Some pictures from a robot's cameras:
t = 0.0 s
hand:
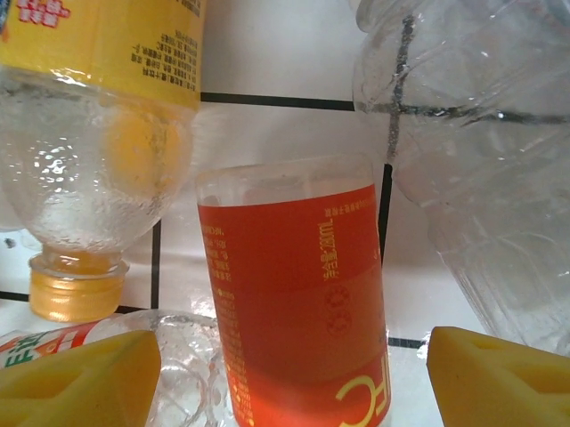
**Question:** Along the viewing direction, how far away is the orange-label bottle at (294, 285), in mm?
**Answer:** 93

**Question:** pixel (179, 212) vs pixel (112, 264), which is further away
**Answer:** pixel (179, 212)

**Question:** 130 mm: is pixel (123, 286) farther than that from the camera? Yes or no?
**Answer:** yes

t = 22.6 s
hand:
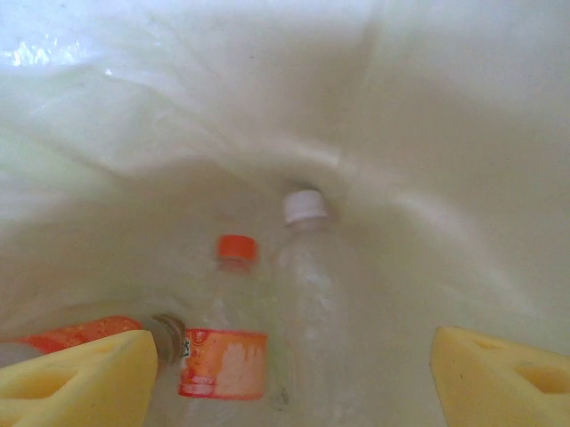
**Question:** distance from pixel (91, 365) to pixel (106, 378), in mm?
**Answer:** 4

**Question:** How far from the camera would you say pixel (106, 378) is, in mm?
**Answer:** 70

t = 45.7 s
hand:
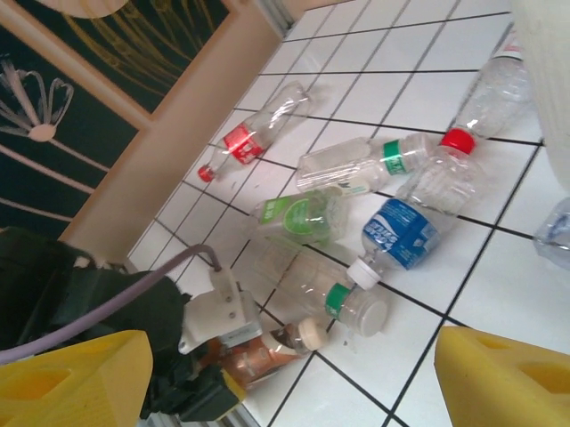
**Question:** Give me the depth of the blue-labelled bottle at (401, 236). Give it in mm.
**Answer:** 327

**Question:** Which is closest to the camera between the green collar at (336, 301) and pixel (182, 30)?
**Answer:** green collar at (336, 301)

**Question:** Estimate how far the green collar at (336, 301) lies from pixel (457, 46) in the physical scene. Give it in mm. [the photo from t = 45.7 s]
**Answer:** 397

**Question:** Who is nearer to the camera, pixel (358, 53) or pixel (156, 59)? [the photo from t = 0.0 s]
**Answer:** pixel (156, 59)

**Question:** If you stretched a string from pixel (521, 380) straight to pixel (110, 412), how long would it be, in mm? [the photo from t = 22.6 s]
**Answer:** 80

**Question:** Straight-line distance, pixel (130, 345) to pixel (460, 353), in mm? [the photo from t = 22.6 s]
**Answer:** 75

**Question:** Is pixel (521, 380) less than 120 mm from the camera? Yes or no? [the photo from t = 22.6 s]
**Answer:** yes

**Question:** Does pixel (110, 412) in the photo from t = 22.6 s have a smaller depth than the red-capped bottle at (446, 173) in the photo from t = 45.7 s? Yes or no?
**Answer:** yes

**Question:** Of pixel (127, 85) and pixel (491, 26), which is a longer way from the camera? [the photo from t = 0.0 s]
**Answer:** pixel (491, 26)

